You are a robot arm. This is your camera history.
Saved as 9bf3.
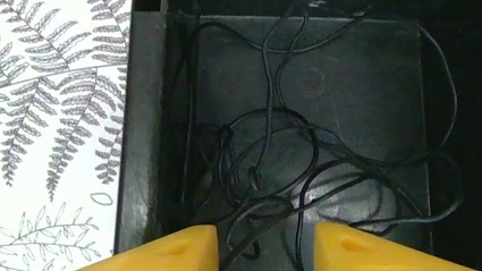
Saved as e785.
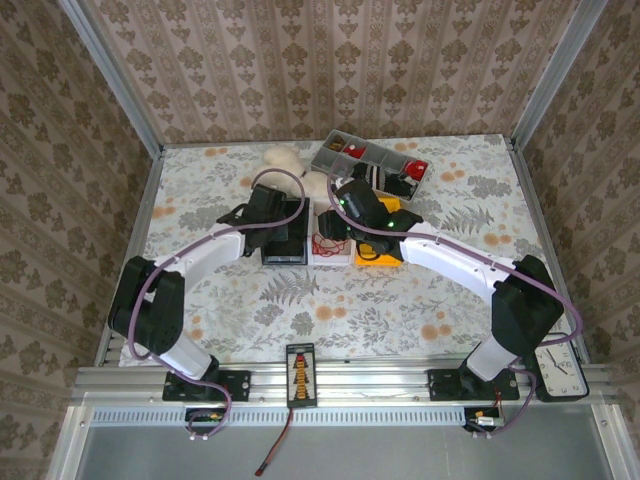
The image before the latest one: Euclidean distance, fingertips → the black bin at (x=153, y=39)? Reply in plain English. The black bin at (x=153, y=39) is located 2.2 inches from the end effector's fingertips.
